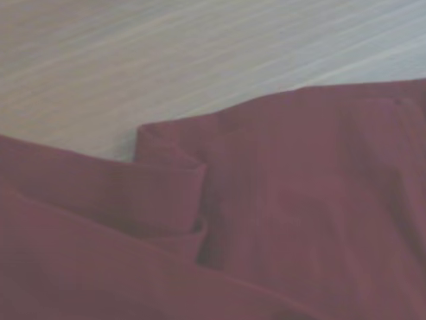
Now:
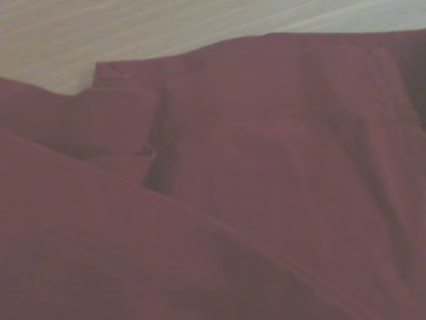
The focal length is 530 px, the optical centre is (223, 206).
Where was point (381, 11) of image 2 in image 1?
[397, 58]
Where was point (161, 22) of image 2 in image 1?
[185, 77]
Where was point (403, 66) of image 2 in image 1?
[422, 111]
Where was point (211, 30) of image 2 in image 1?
[235, 84]
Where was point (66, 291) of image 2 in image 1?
out of view
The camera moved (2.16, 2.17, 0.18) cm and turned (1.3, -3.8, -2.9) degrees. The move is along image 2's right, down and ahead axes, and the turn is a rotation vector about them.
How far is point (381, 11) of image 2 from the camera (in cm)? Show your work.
Same point in image 1: (397, 58)
Lens distortion: small
Corrected for the turn = (397, 58) rotated by (-1.3, 3.8, 2.9) degrees = (443, 77)
Shift in y = 77 - 11 = 66 px
Pixels from centre = 77 - 206 = -129 px
Depth = (focal length * move down - pixels from centre * move ahead) / shift = (530 * 2.17 - (-129) * 0.18) / 66 = (1150.1 - (-23.22)) / 66 = 1173.32 / 66 = 17.8 cm
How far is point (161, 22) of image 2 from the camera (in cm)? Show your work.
Same point in image 1: (185, 77)
Lens distortion: small
Corrected for the turn = (185, 77) rotated by (-1.3, 3.8, 2.9) degrees = (227, 89)
Shift in y = 89 - 22 = 67 px
Pixels from centre = 89 - 206 = -117 px
Depth = (focal length * move down - pixels from centre * move ahead) / shift = (530 * 2.17 - (-117) * 0.18) / 67 = (1150.1 - (-21.06)) / 67 = 1171.16 / 67 = 17.5 cm
